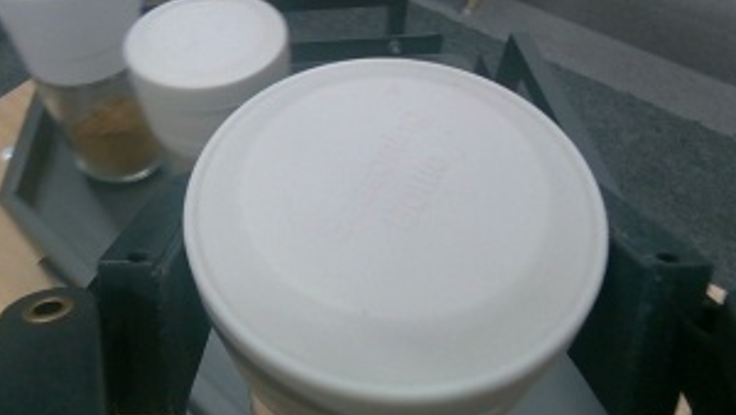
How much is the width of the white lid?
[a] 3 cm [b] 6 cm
b
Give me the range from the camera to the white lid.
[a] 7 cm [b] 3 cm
a
